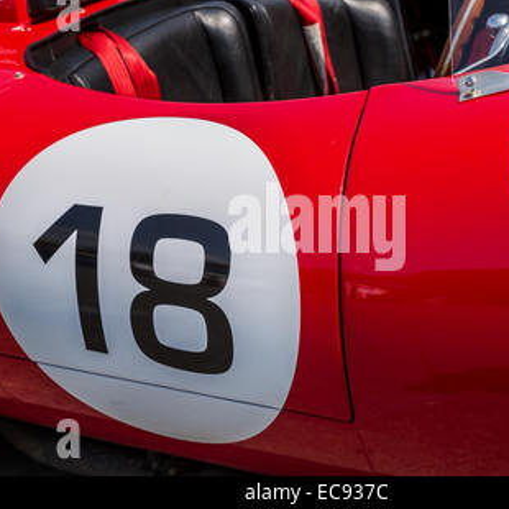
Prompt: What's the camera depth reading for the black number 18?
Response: About 1.77 m

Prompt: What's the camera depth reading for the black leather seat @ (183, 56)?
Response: About 2.50 m

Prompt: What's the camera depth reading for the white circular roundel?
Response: About 1.76 m

